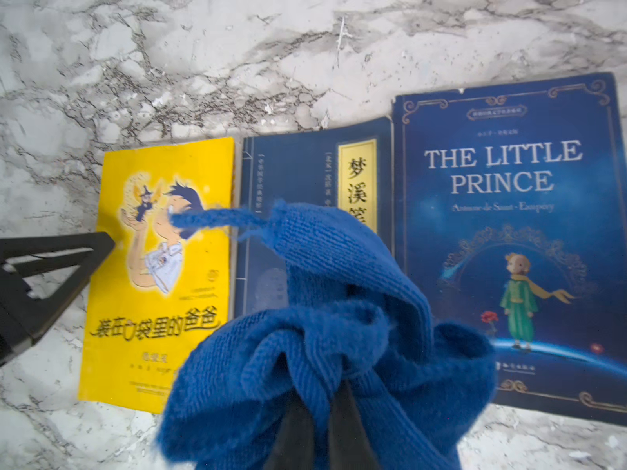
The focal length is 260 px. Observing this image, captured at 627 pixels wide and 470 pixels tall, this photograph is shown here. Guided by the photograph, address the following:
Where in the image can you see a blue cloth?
(341,305)

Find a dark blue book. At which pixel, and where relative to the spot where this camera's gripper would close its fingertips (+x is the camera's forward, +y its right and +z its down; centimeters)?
(280,171), offset (12.9, -2.8, -10.1)

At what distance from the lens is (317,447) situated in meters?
0.06

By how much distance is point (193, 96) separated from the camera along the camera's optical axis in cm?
25.7

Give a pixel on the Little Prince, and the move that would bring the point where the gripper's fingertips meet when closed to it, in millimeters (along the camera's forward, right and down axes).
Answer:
(513, 244), offset (87, 138, -44)

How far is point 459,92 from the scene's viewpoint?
20.1 centimetres

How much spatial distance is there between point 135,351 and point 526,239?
0.32 metres

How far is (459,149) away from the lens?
0.20 m

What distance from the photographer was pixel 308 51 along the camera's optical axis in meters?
0.24

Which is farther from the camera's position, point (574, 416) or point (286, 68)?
point (286, 68)

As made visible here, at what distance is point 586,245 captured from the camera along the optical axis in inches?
6.85

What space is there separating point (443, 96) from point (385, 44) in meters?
0.07

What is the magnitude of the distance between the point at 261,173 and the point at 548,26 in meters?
0.26

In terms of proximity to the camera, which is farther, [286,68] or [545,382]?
[286,68]

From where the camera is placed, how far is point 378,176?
0.674ft

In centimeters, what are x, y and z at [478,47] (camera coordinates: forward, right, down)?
(21.6, 13.5, -14.4)

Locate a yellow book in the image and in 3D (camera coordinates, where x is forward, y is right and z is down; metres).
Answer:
(163,264), at (0.230, -0.132, 0.024)

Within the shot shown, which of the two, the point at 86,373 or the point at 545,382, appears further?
the point at 86,373

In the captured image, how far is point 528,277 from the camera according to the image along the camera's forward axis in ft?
0.59

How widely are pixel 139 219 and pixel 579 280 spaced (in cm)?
34.3

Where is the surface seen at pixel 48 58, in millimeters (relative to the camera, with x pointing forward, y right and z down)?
(295, -301, -187)
